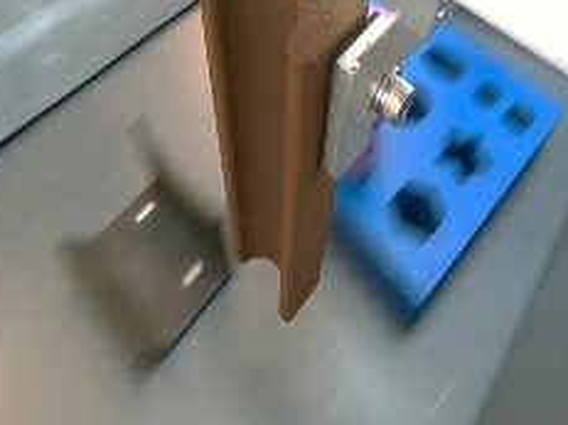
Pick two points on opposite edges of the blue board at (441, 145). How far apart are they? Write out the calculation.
Real span ~ 23.0 cm
Edges: (361, 255), (502, 64)
Span in pixels = sqrt((502 - 361)**2 + (255 - 64)**2) = 237 px
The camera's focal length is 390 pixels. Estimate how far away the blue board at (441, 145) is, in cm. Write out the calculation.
Depth = focal length * real span / span in pixels = 390 * 23.0 / 237 = 37.8 cm
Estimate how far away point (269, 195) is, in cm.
18.7
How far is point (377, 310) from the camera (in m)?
0.337
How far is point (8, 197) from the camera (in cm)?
41.1
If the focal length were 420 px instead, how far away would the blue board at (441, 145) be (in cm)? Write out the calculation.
Depth = focal length * real span / span in pixels = 420 * 23.0 / 237 = 40.8 cm
